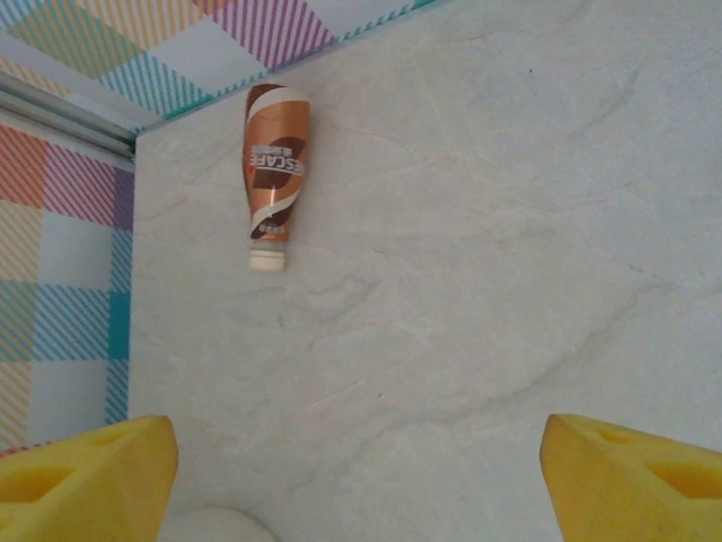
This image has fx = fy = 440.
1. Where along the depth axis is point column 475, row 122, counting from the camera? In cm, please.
35.6
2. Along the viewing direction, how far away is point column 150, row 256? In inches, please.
20.6
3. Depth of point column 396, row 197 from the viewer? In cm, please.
38.0
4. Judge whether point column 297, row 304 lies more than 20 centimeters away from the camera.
yes
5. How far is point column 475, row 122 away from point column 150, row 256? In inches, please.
15.4
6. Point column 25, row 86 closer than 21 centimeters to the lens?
no
